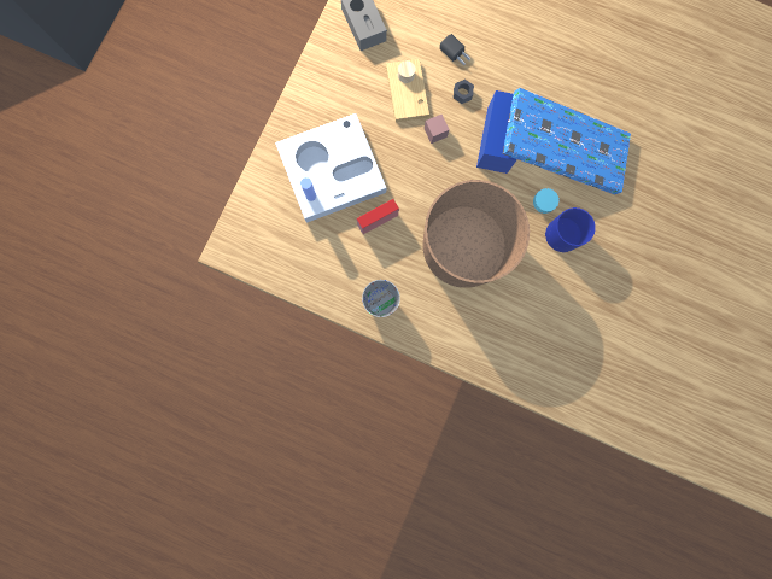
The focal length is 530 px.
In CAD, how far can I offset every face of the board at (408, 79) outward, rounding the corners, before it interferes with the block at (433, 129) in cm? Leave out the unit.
1.4
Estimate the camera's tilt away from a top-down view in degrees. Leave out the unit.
7
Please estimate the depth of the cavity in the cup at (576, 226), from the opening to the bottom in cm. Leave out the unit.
5.1
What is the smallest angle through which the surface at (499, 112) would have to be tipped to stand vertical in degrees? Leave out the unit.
90
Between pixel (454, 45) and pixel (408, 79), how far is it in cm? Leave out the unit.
10.2
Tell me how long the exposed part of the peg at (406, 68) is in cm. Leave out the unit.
2.0
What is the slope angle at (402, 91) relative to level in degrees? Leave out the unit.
0
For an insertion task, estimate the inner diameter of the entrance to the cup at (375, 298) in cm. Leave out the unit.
5.6
